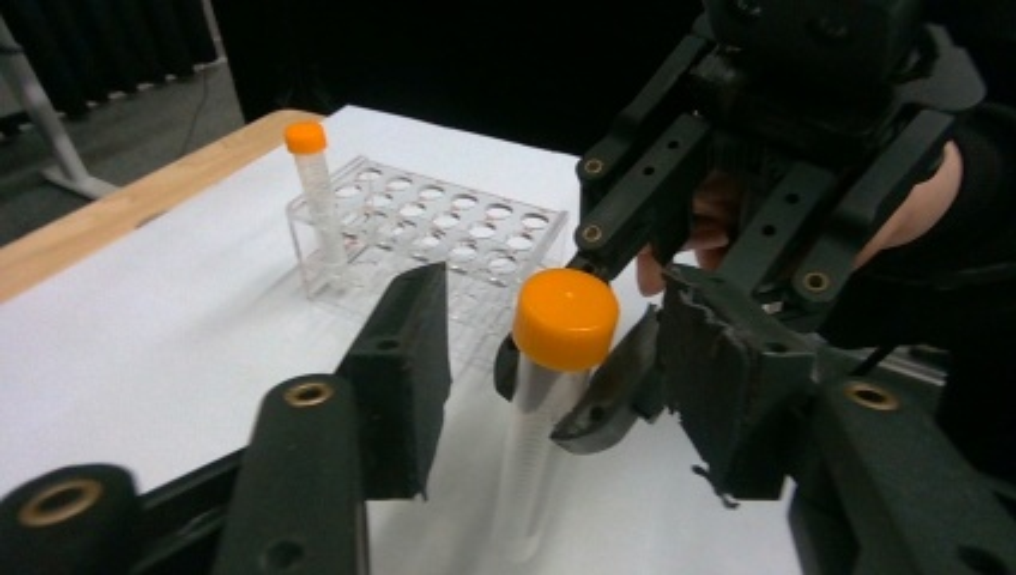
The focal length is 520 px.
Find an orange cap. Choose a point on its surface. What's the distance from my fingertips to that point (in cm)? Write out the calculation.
Where the fingertips would meet: at (552, 322), depth ≈ 11.4 cm
Orange cap: at (569, 310), depth ≈ 10.5 cm
Ahead = object depth − fingertip depth = 10.5 − 11.4 = -0.9 cm
Right of the fingertips ≈ 0.3 cm
Down from the fingertips ≈ -0.3 cm
Distance = √(ahead² + right² + down²) = √((-0.9)² + 0.3² + (-0.3)²) = 1.0 cm
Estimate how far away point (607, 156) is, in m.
0.151
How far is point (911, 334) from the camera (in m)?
0.257
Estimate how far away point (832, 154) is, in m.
0.130
